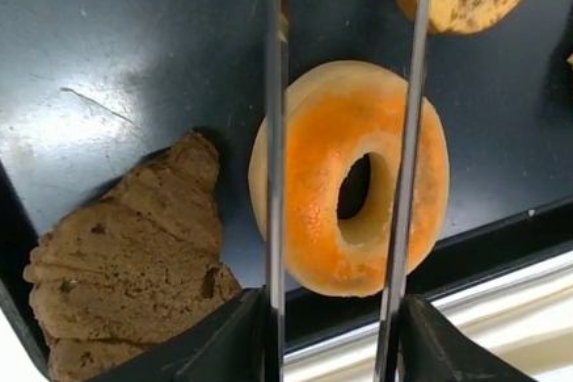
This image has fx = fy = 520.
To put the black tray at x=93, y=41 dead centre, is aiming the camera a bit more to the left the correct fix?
Yes.

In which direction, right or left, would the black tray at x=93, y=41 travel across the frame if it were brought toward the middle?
Right.

